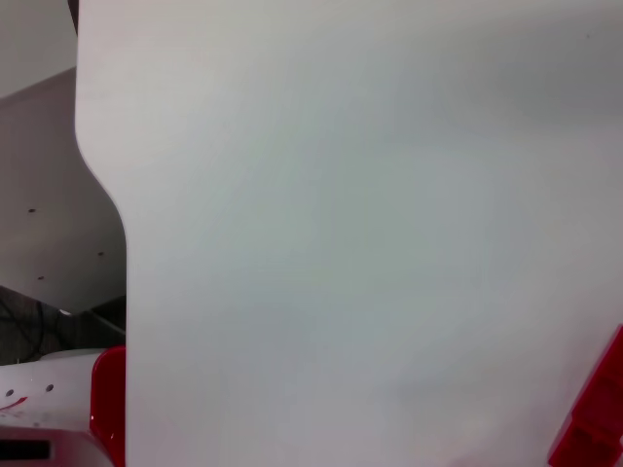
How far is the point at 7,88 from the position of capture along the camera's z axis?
1.736ft

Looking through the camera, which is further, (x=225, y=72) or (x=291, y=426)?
(x=225, y=72)

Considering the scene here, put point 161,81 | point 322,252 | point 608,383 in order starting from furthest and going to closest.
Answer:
point 161,81 → point 322,252 → point 608,383

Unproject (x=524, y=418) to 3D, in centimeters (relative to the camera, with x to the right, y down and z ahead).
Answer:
(6.5, 5.7, 18.7)

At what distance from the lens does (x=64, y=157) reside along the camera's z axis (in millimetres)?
618

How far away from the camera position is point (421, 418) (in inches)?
7.61

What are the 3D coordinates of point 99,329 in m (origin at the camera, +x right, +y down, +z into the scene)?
(-0.371, 0.157, 1.013)

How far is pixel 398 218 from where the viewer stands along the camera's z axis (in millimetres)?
217

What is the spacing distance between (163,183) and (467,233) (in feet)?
0.404

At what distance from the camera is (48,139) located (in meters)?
0.588

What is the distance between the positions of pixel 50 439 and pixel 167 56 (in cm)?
43.2

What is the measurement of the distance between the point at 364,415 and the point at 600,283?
0.089 metres

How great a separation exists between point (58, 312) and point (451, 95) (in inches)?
38.05

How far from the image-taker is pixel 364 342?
0.205 meters

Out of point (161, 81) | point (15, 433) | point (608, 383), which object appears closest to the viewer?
point (608, 383)

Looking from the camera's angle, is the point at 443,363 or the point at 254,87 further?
the point at 254,87

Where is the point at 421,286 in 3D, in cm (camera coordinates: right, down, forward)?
(3.6, 1.7, 20.7)

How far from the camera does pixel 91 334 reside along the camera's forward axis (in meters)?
1.012

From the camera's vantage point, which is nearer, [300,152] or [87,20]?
[300,152]

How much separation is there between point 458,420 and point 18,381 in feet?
2.320

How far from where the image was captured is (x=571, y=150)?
0.698 feet

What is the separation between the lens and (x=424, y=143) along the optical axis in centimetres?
22.5

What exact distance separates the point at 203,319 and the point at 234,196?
5.0cm
